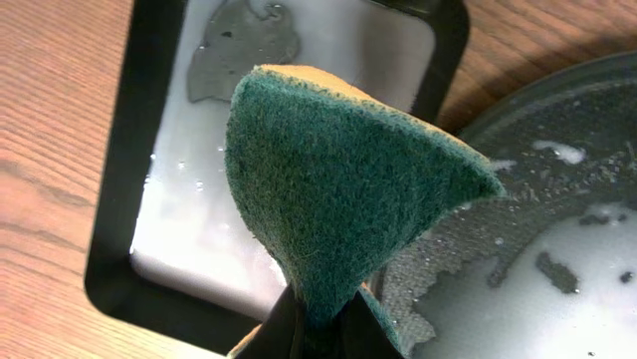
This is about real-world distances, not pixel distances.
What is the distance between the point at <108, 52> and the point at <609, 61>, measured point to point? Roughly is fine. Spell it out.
Thirty-four centimetres.
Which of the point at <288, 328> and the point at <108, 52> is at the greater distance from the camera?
The point at <108, 52>.
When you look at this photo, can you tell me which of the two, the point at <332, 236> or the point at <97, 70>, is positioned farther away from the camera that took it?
The point at <97, 70>.
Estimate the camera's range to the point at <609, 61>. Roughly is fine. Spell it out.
Twenty centimetres.
